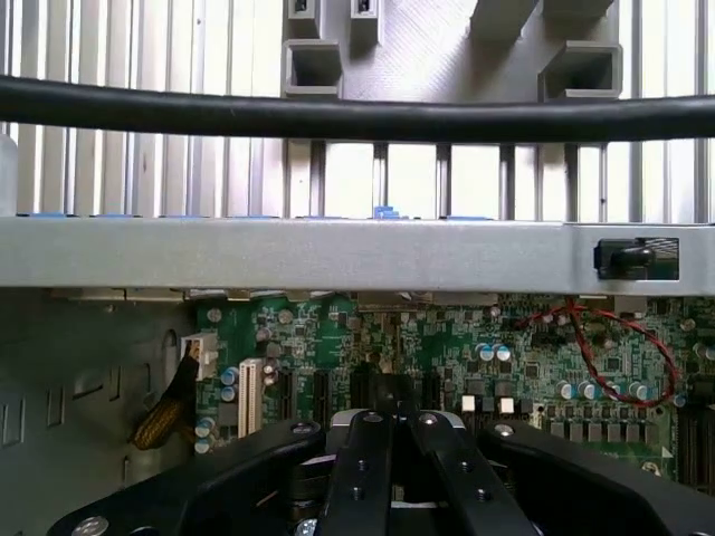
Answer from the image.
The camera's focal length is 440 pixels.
I'm trying to figure out if the spot at column 494, row 496 or the spot at column 27, row 510 is closer to the camera. Which?
Looking at the spot at column 494, row 496 and the spot at column 27, row 510, the camera sits closer to the spot at column 494, row 496.

What's the distance from my viewpoint to the spot at column 39, row 77?
The camera depth at the spot at column 39, row 77 is 28.5cm.

Is the spot at column 60, row 270 more distant from the camera than 20cm? (Y/N)
N

Could you check if the spot at column 570, row 95 is closer to the camera than 50cm? (Y/N)
Y

The spot at column 39, row 77 to the spot at column 494, row 496, how far?
In the real scene, the spot at column 39, row 77 and the spot at column 494, row 496 are separated by 35.4cm, point to point.

Compute the depth of the spot at column 218, row 316 in camera coordinates.
The distance between the camera and the spot at column 218, row 316 comes out to 25.7cm.

Tell me the distance from the viewpoint to the spot at column 80, row 160.
The photo places the spot at column 80, row 160 at a depth of 27.7cm.

